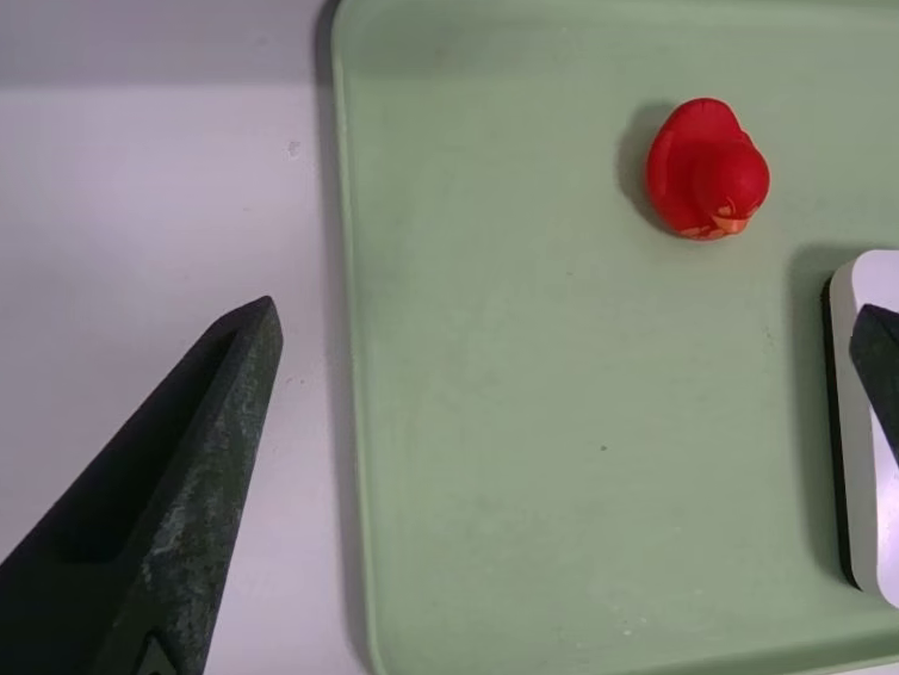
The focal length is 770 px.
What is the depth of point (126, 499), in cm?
8.1
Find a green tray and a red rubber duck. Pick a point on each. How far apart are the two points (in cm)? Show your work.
Green tray: at (596, 466), depth: about 27.5 cm
Red rubber duck: at (707, 171), depth: about 26.2 cm
Difference across the image: about 10.9 cm
Depth difference = 27.5 - 26.2 = 1.3 cm
Total distance = sqrt(difference across the image^2 + depth difference^2) = sqrt(10.9^2 + 1.3^2) = 11.0 cm
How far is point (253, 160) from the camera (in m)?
0.266
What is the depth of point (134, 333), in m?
0.250
